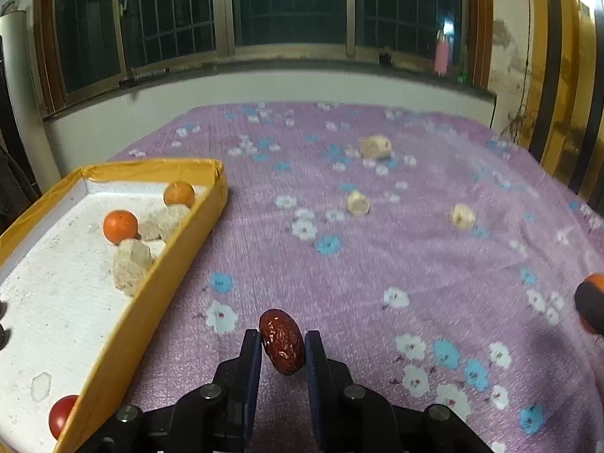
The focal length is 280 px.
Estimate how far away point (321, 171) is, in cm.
32.2
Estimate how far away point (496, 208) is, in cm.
25.0
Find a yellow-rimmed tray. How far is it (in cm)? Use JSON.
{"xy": [80, 332], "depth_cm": 15.9}
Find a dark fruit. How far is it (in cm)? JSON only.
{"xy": [279, 330], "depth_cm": 11.3}
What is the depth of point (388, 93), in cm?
105.6
